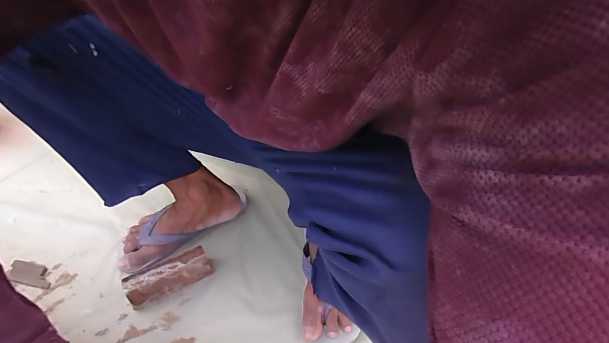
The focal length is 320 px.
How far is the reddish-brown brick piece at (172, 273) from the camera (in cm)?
50.5
